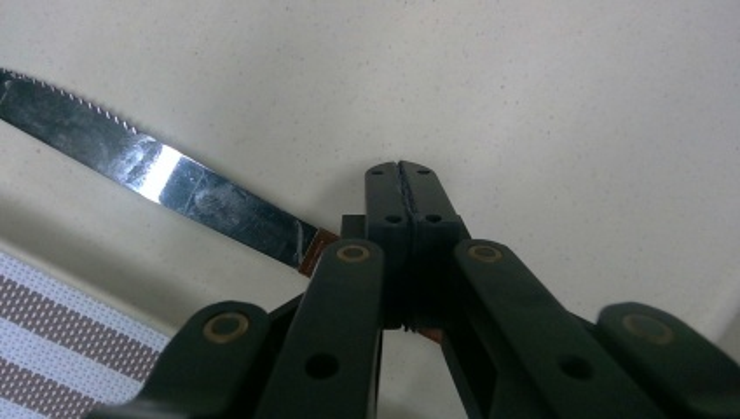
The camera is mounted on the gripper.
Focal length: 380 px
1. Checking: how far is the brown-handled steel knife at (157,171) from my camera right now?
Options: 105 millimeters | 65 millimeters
105 millimeters
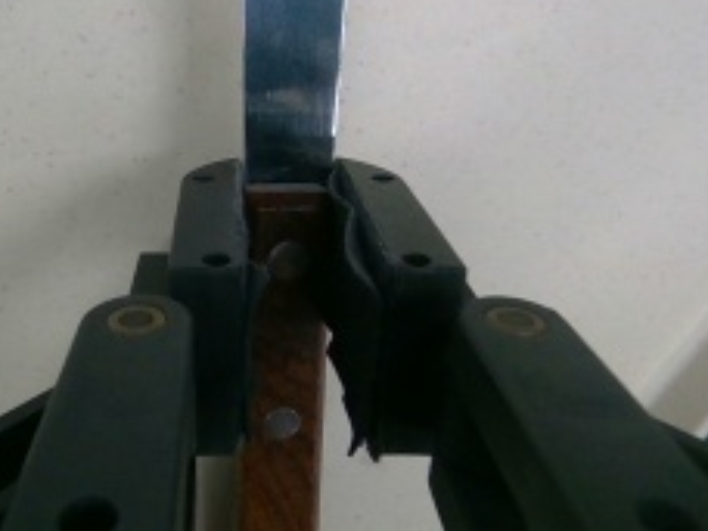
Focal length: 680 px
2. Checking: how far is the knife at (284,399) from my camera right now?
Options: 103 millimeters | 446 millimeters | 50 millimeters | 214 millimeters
103 millimeters
